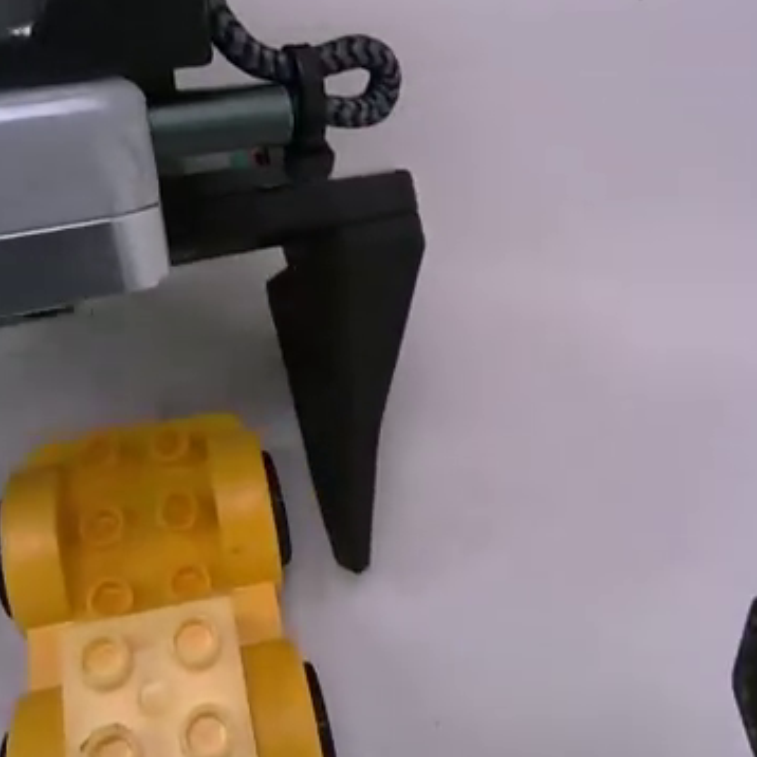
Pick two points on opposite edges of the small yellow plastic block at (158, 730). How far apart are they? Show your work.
Actual size ~ 3.1 cm
Edges: (65, 744), (250, 718)
Apparent size = sqrt((250 - 65)**2 + (744 - 718)**2) = 187 px
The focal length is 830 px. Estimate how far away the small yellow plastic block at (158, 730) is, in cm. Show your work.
Depth = focal length * actual size / apparent size = 830 * 3.1 / 187 = 13.8 cm
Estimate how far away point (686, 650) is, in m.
0.19
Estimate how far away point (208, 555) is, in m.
0.17
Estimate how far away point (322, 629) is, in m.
0.19
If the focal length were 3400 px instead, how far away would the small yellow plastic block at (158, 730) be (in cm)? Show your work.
Depth = focal length * actual size / apparent size = 3400 * 3.1 / 187 = 56.4 cm
